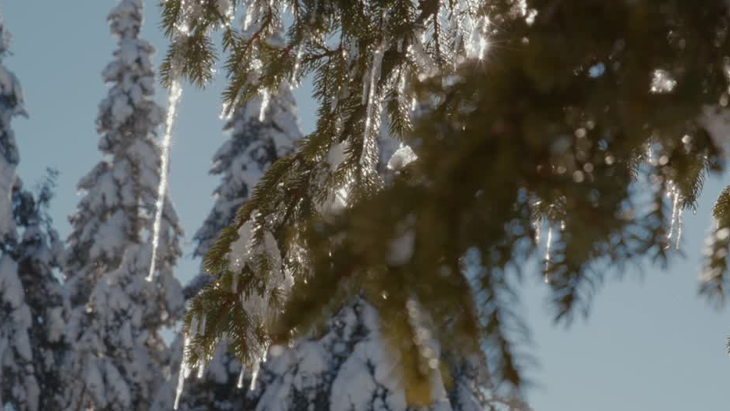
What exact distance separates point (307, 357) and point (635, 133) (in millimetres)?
13141

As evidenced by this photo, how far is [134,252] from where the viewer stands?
1737cm

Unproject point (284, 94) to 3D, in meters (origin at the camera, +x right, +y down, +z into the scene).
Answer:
(-1.87, -2.57, 17.64)

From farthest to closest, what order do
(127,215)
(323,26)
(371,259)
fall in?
(127,215), (323,26), (371,259)

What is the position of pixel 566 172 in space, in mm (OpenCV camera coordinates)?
(340, -56, 1311)

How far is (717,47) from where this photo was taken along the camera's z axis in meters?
1.32

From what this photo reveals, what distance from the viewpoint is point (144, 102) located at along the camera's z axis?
64.4ft

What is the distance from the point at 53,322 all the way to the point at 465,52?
1520 cm

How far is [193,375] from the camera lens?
16.6m

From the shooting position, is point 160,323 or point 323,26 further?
point 160,323

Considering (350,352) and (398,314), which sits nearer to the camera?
(398,314)

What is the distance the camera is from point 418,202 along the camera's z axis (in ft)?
3.78

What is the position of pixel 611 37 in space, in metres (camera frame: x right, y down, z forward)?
(0.39, -0.27, 1.23)

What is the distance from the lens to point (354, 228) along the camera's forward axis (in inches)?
44.5

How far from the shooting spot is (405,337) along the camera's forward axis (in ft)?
4.32

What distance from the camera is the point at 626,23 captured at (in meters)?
1.23

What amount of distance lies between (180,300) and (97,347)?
254 centimetres

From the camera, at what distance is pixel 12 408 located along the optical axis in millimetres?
14626

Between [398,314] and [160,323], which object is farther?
[160,323]

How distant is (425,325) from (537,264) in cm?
32

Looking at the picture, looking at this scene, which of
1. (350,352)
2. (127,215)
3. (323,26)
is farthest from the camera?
(127,215)

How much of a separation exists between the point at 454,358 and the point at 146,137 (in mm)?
19326

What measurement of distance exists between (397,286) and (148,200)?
18.7 metres
